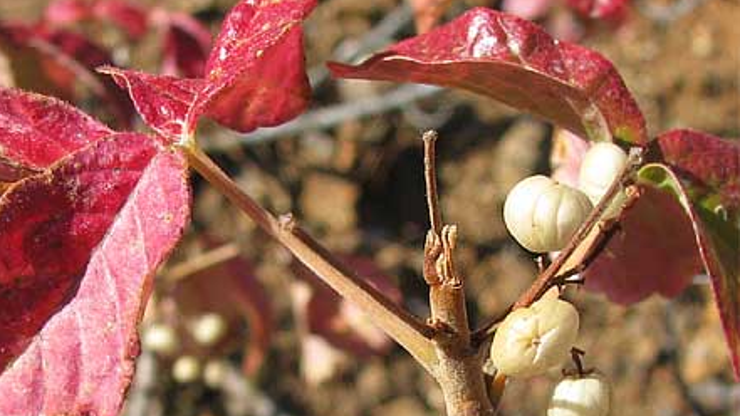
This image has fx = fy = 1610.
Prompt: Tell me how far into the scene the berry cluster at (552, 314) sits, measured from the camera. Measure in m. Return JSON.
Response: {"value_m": 0.086}

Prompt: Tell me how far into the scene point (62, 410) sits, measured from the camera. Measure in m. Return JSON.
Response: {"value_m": 0.091}

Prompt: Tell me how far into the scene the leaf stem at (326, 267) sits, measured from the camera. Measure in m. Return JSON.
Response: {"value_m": 0.088}

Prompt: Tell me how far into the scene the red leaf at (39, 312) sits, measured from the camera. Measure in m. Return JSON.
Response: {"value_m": 0.092}

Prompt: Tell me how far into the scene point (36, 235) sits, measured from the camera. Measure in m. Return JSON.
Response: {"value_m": 0.090}

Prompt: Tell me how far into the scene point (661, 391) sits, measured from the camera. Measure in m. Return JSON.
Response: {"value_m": 0.239}

